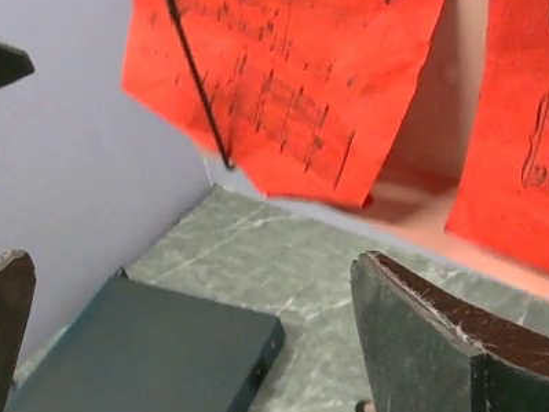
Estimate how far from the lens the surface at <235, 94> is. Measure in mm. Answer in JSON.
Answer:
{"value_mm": 284}
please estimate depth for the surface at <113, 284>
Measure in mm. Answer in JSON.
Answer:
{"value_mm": 863}
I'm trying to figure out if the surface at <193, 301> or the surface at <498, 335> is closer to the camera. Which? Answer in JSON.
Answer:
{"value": "surface at <498, 335>"}
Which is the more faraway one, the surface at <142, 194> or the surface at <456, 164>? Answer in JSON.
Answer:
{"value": "surface at <142, 194>"}
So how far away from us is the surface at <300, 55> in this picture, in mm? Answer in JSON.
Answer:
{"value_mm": 244}
